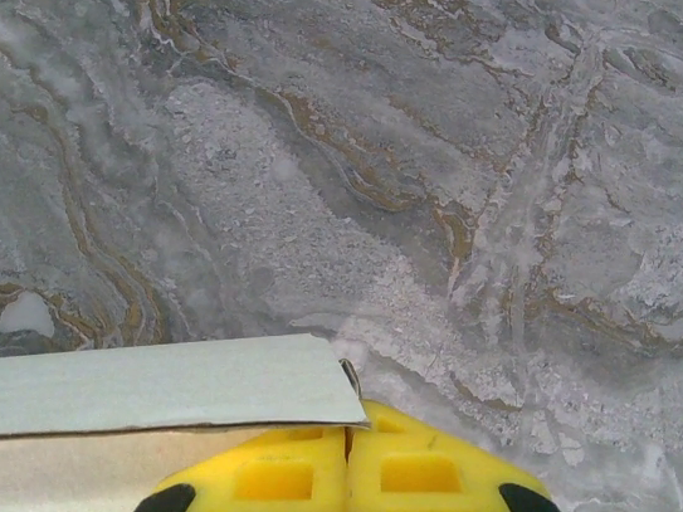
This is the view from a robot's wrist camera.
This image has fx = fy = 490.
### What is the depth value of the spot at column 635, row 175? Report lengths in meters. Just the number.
0.284

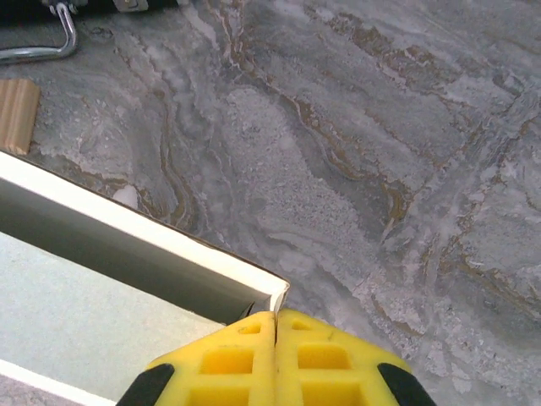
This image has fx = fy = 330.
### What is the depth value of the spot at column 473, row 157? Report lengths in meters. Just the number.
0.252

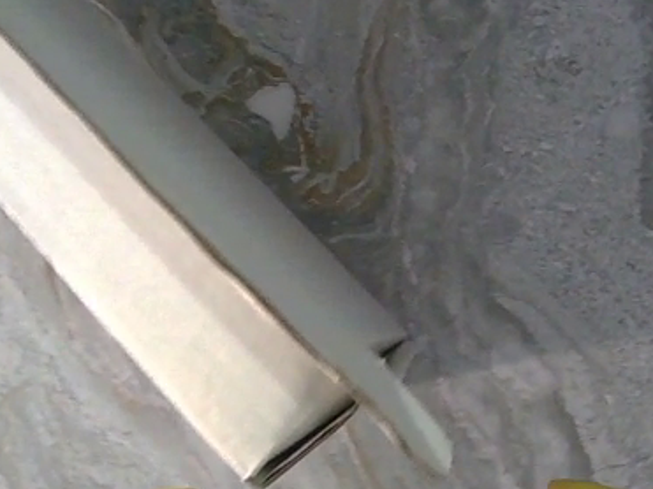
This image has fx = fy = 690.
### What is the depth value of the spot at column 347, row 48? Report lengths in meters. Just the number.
0.262

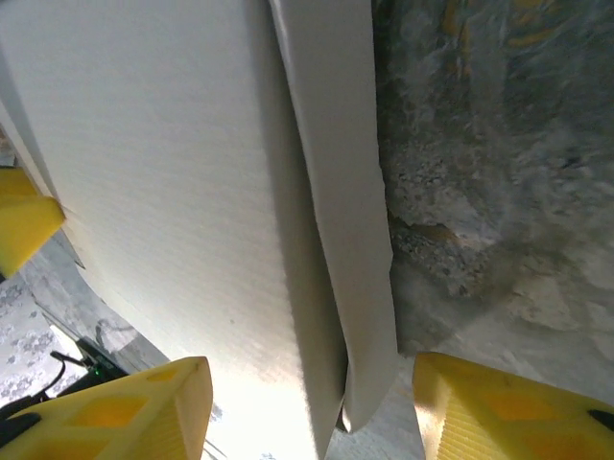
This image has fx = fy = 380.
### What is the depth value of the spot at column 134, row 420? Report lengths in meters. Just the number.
0.064

